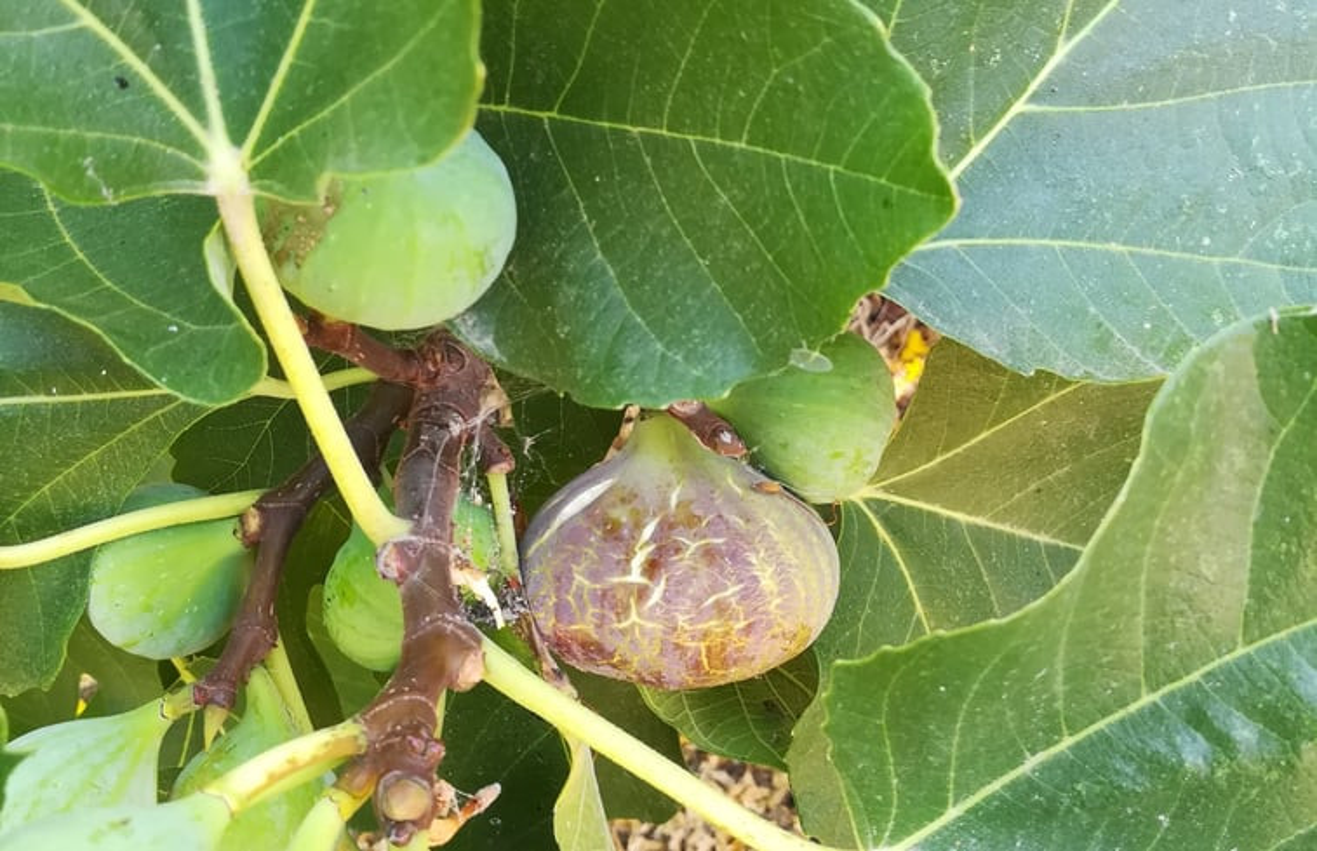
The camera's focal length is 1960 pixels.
Q1. Okay, and how long is the green stem located at column 296, row 357?
A1. Maybe 6.3 cm.

Q2. Could you tell me the width of the green stem located at column 296, row 357?
A2. About 0.5 cm across.

Q3. what depth is the green stem located at column 296, row 357 at
A3. Depth: 30.0 cm.

